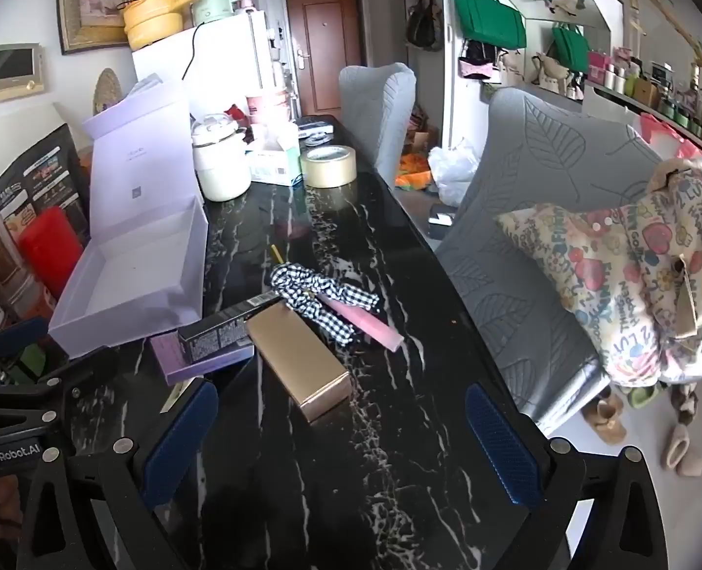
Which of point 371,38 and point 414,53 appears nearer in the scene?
point 414,53

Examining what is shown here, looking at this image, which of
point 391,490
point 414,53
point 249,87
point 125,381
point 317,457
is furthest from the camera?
point 414,53

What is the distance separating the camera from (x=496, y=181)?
0.445m

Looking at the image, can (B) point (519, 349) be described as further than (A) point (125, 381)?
Yes

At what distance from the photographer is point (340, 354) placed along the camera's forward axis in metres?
0.273

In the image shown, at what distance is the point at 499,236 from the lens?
44.3 cm

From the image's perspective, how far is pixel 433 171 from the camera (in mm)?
1833

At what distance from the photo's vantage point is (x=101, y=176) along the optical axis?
15.22 inches

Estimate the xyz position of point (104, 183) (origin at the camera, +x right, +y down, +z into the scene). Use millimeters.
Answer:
(-445, -190, 387)

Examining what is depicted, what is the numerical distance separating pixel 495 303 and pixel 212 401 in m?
0.435

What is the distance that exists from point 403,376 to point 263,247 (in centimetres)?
25.8

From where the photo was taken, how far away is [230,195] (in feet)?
1.675

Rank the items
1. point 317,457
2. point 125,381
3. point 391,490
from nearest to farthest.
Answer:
point 391,490
point 317,457
point 125,381

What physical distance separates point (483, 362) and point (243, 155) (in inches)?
19.85

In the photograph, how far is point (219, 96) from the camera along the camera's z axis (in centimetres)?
84.8

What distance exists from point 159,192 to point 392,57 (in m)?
3.154

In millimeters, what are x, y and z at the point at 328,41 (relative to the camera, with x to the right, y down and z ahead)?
(-250, -3067, 2862)

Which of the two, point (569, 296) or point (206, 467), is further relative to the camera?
point (569, 296)

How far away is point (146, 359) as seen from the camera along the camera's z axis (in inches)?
10.70

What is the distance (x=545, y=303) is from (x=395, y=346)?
24.9cm

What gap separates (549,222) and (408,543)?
0.344 meters

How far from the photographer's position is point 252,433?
0.218 m

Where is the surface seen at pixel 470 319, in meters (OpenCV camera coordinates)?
(0.125, 0.035, 0.296)
